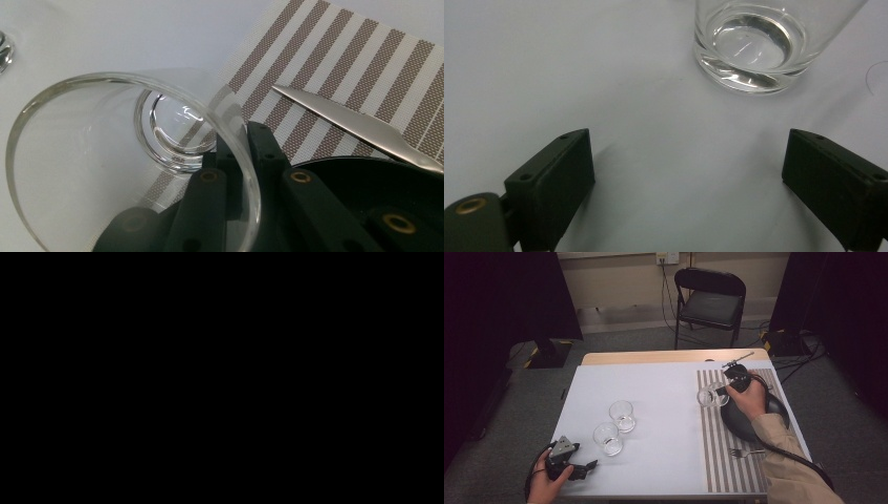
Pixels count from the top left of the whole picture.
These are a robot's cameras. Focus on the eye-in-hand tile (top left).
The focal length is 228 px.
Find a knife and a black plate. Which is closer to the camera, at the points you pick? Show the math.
Knife: pixel (360, 128), depth ≈ 17.3 cm
Black plate: pixel (367, 178), depth ≈ 14.3 cm
Depths: 14.3 < 17.3
Closer to the camera: black plate
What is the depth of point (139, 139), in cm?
17.9
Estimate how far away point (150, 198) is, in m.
0.173
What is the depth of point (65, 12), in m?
0.256
